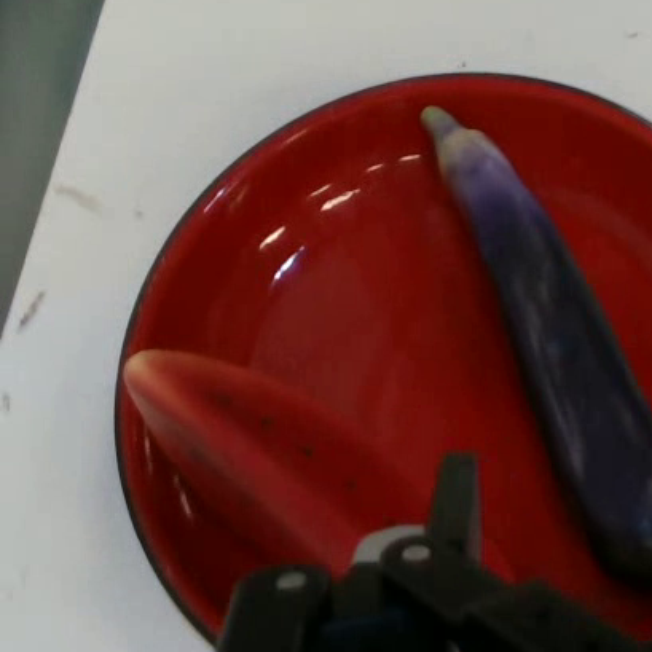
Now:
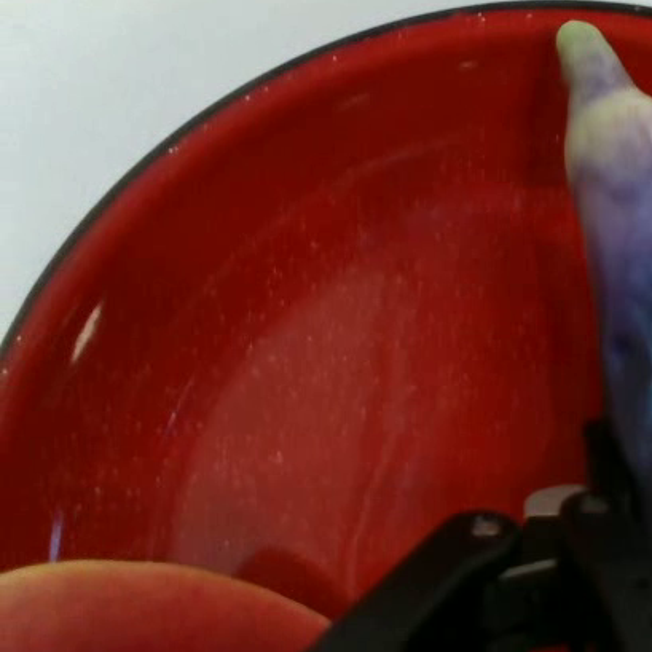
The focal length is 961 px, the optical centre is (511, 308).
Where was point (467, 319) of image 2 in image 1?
[413, 239]
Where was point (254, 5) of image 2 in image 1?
[292, 80]
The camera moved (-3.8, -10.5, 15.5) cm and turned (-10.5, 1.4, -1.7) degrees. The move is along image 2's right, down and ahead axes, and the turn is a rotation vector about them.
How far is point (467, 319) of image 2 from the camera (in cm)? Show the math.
In image 1: (413, 239)
Lens distortion: small
Corrected for the turn = (413, 239) rotated by (10.5, -1.4, 1.7) degrees = (391, 54)
Shift in y = 54 - 319 = -265 px
Pixels from centre = 54 - 308 = -254 px
Depth = (focal length * move down - pixels from centre * move ahead) / shift = (961 * (-10.5) - (-254) * 15.5) / (-265) = (-10090.5 - (-3937)) / (-265) = -6153.5 / (-265) = 23.2 cm
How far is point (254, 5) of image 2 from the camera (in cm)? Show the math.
In image 1: (292, 80)
Lens distortion: small
Corrected for the turn = (292, 80) rotated by (10.5, -1.4, 1.7) degrees = (262, -126)
Shift in y = -126 - 5 = -131 px
Pixels from centre = -126 - 308 = -434 px
Depth = (focal length * move down - pixels from centre * move ahead) / shift = (961 * (-10.5) - (-434) * 15.5) / (-131) = (-10090.5 - (-6727)) / (-131) = -3363.5 / (-131) = 25.7 cm
